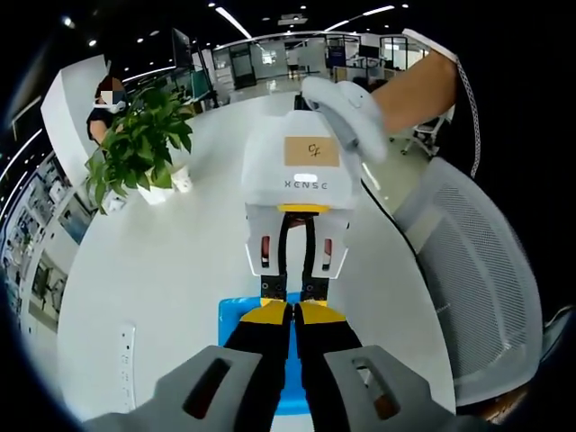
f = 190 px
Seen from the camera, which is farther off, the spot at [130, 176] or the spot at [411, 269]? The spot at [130, 176]
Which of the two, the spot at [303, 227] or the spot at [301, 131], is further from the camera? The spot at [303, 227]
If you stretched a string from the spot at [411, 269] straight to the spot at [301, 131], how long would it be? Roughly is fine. 32 centimetres
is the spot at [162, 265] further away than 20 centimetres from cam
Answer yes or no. Yes
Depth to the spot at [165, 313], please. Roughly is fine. 27 centimetres
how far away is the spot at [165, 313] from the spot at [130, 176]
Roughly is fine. 32 centimetres
